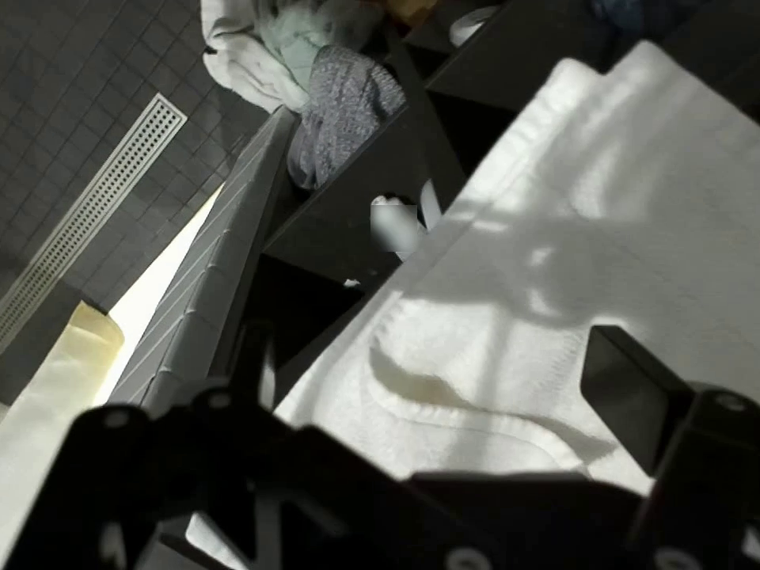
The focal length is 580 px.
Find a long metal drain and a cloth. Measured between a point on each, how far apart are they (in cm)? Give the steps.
Long metal drain: at (159, 123), depth: about 117.5 cm
Cloth: at (356, 96), depth: about 65.9 cm
Difference across the image: about 38.6 cm
Depth difference = 117.5 - 65.9 = 51.6 cm
Distance = sqrt(difference across the image^2 + depth difference^2) = sqrt(38.6^2 + 51.6^2) = 64.4 cm
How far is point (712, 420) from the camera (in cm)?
10.9
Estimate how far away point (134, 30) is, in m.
1.087
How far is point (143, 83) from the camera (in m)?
1.135
